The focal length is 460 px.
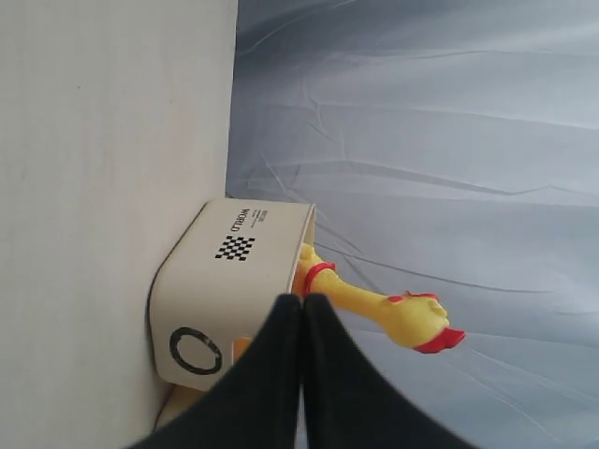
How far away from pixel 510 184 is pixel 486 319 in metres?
0.243

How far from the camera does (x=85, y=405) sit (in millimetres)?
382

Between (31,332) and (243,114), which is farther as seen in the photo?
(243,114)

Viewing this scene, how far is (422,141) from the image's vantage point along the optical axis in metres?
0.785

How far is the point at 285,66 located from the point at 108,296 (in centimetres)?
56.0

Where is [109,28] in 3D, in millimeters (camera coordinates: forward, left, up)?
(340, 138, 128)

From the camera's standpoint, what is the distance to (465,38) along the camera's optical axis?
755mm

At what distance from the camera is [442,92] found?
76.8 cm

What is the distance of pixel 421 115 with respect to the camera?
0.780 meters

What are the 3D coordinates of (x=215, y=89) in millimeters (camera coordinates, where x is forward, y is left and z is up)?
(592, 106, 147)

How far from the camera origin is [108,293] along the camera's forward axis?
15.48 inches

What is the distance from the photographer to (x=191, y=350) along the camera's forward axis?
483 millimetres

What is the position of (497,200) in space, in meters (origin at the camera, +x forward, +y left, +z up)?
(0.780, -0.334, 0.005)

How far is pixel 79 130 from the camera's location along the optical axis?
1.055ft

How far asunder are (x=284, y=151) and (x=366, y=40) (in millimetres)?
236

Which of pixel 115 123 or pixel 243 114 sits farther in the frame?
pixel 243 114

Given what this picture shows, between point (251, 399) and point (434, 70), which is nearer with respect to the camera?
point (251, 399)

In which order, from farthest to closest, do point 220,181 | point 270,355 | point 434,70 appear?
point 434,70, point 220,181, point 270,355

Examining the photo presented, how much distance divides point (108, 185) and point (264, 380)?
0.328m

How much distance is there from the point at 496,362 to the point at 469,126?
0.424m

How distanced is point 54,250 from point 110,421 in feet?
0.681

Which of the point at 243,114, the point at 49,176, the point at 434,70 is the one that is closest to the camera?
the point at 49,176

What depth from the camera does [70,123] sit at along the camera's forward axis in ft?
1.021
